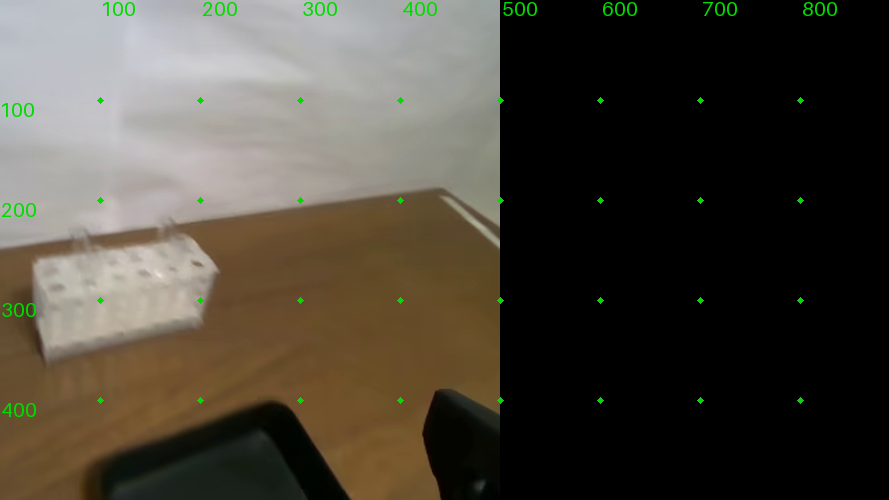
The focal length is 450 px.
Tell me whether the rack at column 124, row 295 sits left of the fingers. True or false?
True
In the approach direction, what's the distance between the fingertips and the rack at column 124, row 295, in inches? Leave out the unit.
12
